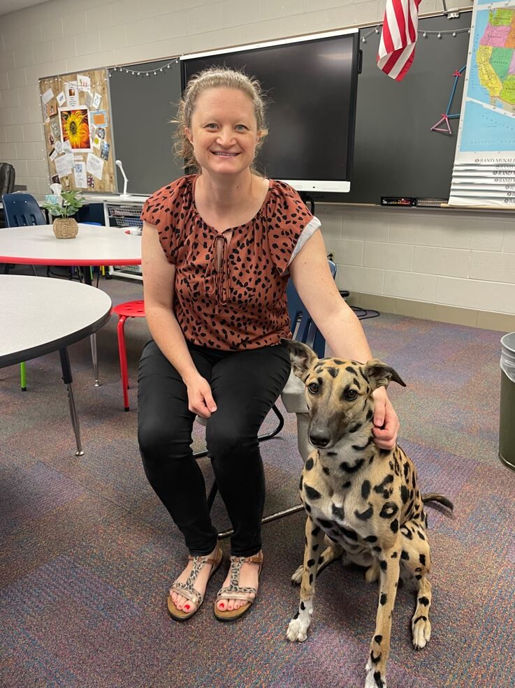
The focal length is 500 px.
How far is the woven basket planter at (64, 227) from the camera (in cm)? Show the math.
Opposite edges: (52, 228), (78, 228)
Real size ≈ 15.0 cm
Size in the image = 78 − 52 = 26 px
Distance = focal length × real size ÷ size in the image = 500 × 15.0 ÷ 26 = 288.5 cm
